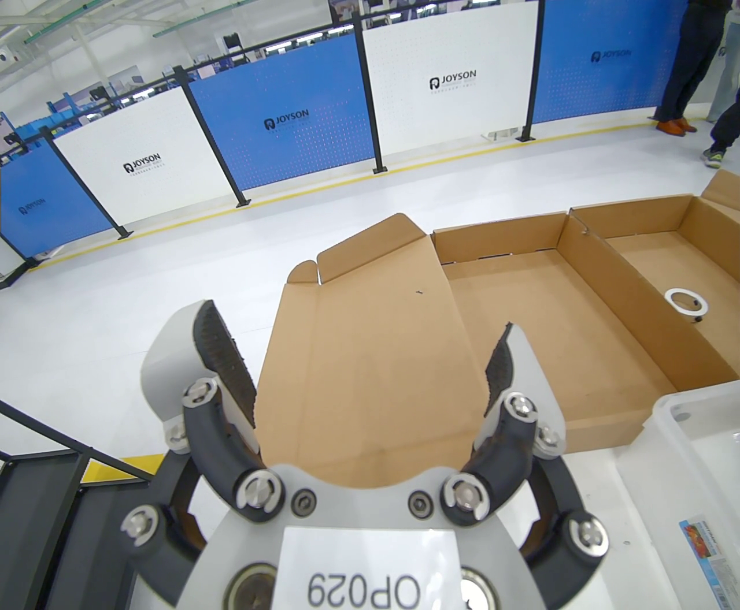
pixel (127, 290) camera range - 2169 millimetres.
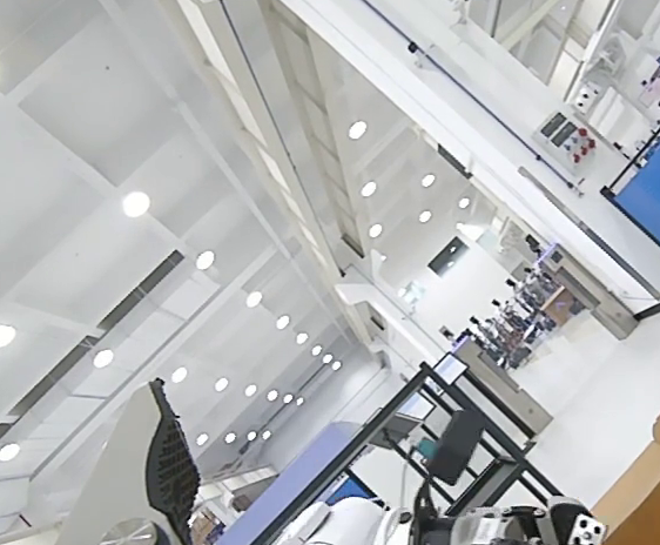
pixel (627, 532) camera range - 547 millimetres.
